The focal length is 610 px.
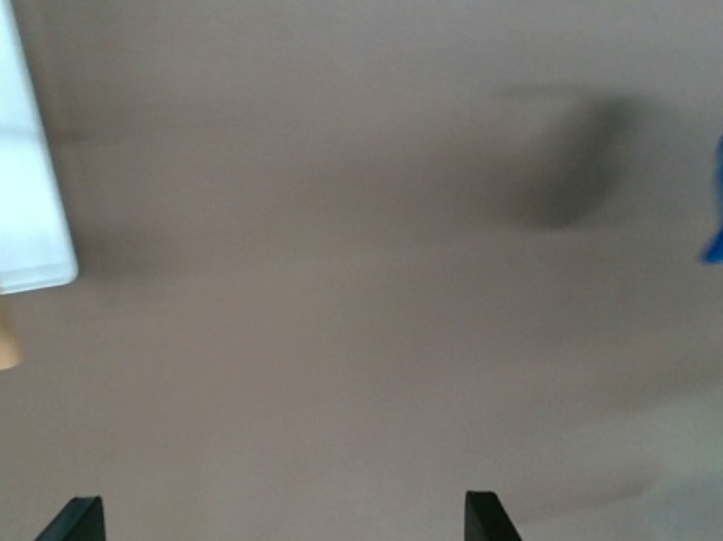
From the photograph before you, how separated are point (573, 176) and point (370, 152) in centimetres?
18.3

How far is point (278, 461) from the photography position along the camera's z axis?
0.53 metres

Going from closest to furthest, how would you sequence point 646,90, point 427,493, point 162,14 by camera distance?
point 162,14, point 646,90, point 427,493

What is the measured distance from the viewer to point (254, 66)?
393mm

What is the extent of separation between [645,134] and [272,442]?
41.3 cm

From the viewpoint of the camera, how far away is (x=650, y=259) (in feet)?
1.92

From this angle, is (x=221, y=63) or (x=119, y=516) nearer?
(x=221, y=63)

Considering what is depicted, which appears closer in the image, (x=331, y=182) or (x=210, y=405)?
(x=331, y=182)

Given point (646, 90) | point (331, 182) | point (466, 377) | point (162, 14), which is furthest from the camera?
point (466, 377)

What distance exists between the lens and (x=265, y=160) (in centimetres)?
42.0

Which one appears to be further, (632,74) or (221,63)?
(632,74)

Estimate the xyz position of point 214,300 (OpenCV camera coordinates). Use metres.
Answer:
(-0.111, 0.022, 0.449)

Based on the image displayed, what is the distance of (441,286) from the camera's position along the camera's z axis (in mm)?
517

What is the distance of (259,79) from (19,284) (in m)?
0.21

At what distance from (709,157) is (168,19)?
47.5 cm

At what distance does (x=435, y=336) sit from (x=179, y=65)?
0.30m

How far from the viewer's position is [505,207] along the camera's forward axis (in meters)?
0.51

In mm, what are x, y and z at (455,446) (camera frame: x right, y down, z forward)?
(92, 173, 603)

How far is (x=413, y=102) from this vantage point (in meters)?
0.44

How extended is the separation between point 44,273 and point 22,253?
1.9cm

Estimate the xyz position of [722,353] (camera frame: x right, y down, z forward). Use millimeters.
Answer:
(394, 91, 684)

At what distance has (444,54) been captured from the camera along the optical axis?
17.11 inches

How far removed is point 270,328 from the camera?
47.7 centimetres
